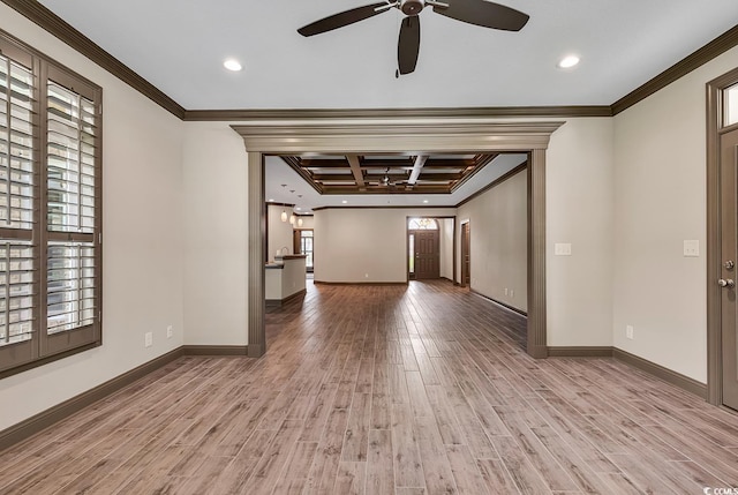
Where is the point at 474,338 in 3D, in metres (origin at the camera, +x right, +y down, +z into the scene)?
(1.42, 1.23, 4.34)

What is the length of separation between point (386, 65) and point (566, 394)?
3160 millimetres

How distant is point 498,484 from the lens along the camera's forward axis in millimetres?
1656

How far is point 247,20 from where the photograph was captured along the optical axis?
2238mm

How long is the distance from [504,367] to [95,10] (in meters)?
4.43

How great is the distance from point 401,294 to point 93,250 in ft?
22.7

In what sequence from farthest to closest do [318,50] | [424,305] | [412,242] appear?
[412,242] → [424,305] → [318,50]

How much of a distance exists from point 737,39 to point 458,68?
1956mm

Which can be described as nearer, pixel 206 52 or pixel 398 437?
pixel 398 437

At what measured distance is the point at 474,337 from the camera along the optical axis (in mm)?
4402

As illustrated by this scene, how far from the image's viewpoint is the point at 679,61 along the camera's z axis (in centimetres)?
272

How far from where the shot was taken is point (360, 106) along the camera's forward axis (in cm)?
356

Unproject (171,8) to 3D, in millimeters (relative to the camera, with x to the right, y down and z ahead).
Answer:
(-1309, -1580, 2131)

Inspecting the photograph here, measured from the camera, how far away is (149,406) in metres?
2.49

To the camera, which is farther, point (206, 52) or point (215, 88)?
point (215, 88)

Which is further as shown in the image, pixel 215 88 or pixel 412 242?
pixel 412 242

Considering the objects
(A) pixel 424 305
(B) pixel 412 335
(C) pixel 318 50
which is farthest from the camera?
(A) pixel 424 305

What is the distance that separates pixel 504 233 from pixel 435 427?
17.3 feet

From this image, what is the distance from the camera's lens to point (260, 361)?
3492 mm

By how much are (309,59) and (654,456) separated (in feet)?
11.8

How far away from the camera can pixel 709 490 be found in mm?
1603

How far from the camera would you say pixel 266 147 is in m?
3.62

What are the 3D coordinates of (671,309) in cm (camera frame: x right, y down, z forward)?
(270, 55, 287)
